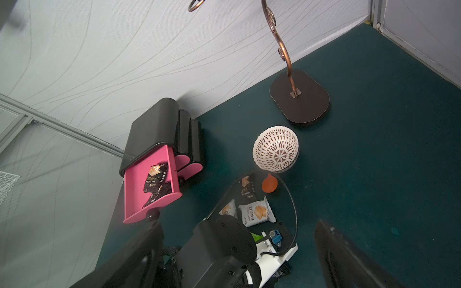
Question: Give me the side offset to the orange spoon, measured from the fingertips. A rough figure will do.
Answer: Something like 88 mm to the right.

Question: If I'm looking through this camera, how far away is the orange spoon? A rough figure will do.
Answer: Somewhere near 407 mm.

